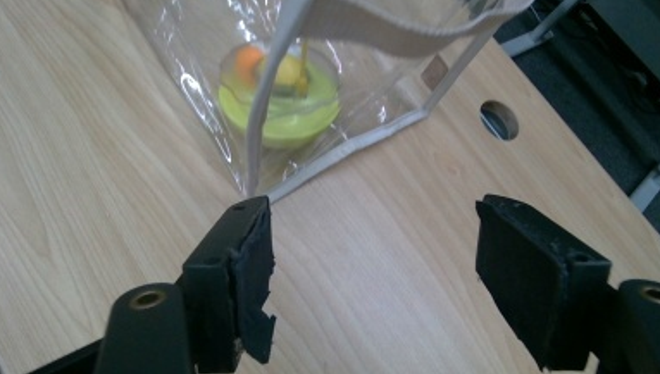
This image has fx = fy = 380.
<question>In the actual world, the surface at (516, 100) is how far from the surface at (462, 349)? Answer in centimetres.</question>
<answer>27.7</answer>
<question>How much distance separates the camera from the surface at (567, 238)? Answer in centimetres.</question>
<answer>7.3</answer>
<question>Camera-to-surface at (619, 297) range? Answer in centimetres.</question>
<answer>6.2</answer>
